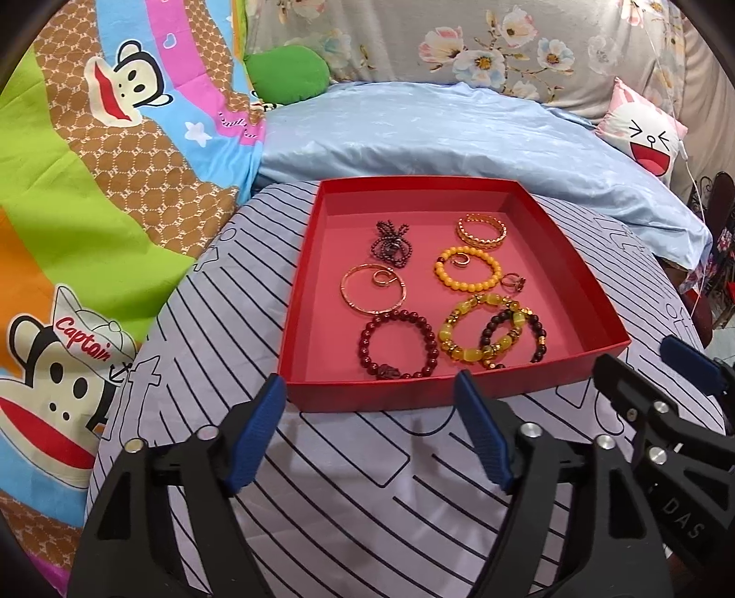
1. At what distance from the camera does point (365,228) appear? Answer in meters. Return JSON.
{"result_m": 0.309}
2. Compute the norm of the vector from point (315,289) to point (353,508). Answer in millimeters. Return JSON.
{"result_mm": 181}
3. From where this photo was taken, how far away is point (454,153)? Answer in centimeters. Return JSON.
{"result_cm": 39.6}
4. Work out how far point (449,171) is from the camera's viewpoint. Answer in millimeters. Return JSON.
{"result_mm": 414}
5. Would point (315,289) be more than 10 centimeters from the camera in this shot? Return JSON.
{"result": true}
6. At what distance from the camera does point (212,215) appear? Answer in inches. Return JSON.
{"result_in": 13.7}
